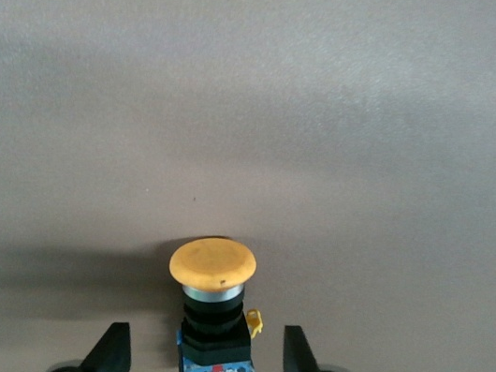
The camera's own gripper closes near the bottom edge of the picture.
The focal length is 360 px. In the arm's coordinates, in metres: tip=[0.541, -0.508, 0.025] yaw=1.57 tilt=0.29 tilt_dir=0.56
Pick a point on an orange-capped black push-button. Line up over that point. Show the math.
Orange-capped black push-button: pixel (213, 311)
Going straight down, the gripper lands at: (206, 352)
Offset right in the image ≈ 0.004 m
Offset up in the image ≈ 0.022 m
Image right, in the arm's axes = (cos(yaw), sin(yaw)) = (cos(1.57), sin(1.57)) = (0.001, 1.000)
Image up, in the arm's axes = (-sin(yaw), cos(yaw)) = (-1.000, 0.001)
Move = offset right × image right + offset up × image up = 0.004 × (0.001, 1.000) + 0.022 × (-1.000, 0.001) = (-0.022, 0.004) m
Target = tip + move = (0.541, -0.508) + (-0.022, 0.004) = (0.519, -0.504) m
Distance to move = √((-0.022)² + 0.004²) = 0.022 m
Lined up before moving (within 0.02 m)? 0.022 ≥ 0.02, so no
